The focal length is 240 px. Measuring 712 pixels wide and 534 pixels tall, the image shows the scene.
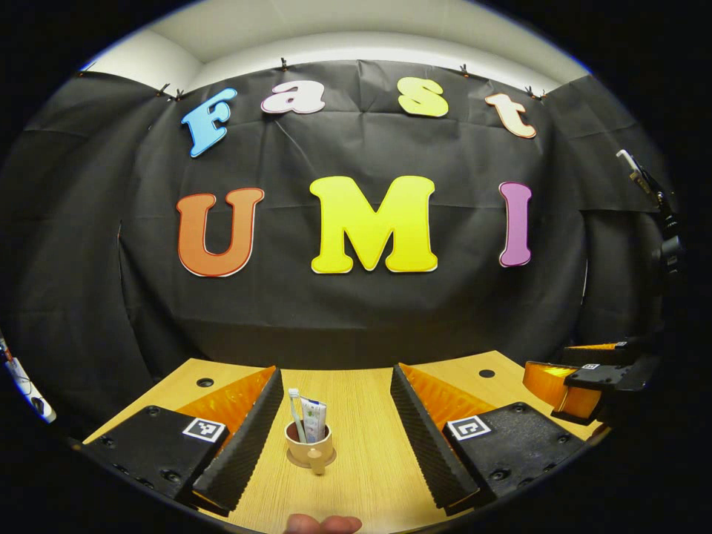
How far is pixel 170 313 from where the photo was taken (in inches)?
20.58

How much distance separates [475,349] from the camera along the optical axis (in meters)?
0.615

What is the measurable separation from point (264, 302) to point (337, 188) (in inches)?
15.42

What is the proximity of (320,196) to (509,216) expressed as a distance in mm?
566

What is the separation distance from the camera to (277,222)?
0.590 m

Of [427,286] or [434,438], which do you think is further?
[427,286]

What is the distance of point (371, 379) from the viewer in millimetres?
537

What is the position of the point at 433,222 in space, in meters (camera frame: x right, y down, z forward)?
(0.209, -0.134, 0.598)

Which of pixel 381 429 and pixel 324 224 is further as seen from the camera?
pixel 324 224

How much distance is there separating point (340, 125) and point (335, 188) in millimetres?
248

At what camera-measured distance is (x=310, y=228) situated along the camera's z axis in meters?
0.597

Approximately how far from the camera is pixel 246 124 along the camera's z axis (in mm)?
580

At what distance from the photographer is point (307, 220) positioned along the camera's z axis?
0.598 m

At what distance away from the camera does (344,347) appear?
574 millimetres

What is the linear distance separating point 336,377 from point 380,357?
131 mm

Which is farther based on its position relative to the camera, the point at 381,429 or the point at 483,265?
the point at 483,265

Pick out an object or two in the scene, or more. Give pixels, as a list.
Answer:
- desk [366,475]
- coaster [294,461]

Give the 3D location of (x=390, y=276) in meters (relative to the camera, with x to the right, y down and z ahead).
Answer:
(0.089, 0.027, 0.596)
